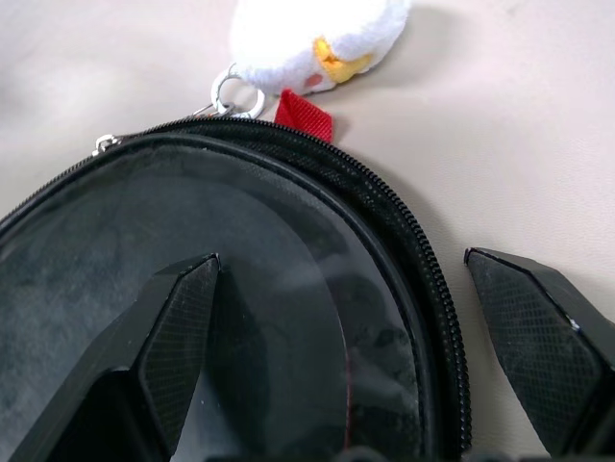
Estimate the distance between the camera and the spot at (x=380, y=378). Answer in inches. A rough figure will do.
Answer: around 3 inches
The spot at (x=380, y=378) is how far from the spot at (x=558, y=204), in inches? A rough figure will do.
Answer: around 3 inches
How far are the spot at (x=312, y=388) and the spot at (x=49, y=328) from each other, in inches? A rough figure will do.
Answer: around 3 inches
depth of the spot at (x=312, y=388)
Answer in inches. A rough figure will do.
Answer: around 3 inches
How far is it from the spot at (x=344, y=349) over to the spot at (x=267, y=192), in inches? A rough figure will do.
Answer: around 2 inches
